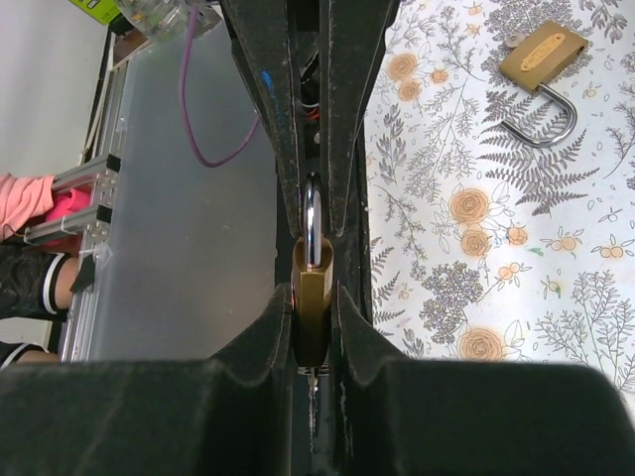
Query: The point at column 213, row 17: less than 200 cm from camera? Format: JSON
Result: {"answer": true}
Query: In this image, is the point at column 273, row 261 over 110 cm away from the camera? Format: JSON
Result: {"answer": false}
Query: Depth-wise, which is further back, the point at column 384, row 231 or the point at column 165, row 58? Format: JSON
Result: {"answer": "point at column 165, row 58"}
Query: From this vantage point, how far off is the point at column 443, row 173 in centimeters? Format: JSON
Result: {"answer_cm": 43.5}
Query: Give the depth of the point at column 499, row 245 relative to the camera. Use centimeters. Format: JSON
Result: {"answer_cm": 38.7}
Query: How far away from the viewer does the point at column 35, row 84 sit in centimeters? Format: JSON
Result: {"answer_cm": 208.8}
